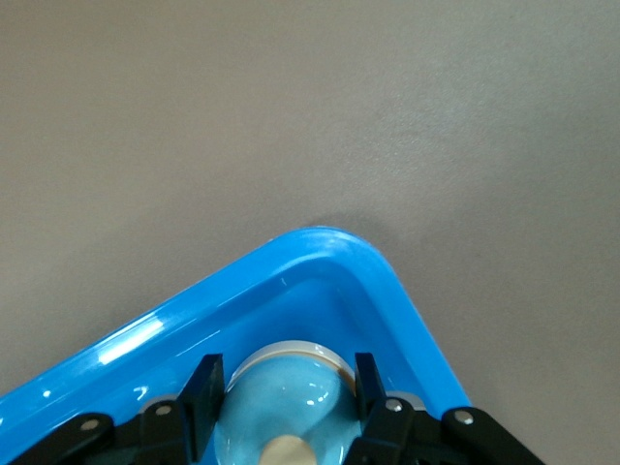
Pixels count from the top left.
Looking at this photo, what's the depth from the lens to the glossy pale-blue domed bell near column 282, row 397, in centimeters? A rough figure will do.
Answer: 13 cm
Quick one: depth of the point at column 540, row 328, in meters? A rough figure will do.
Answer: 0.19 m
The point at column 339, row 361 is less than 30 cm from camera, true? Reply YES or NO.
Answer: YES
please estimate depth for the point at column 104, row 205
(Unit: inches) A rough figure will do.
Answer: 8 in
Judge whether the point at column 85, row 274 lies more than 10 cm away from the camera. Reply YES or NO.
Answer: YES
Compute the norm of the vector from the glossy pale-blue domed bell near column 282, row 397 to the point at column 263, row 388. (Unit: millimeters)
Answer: 9 mm
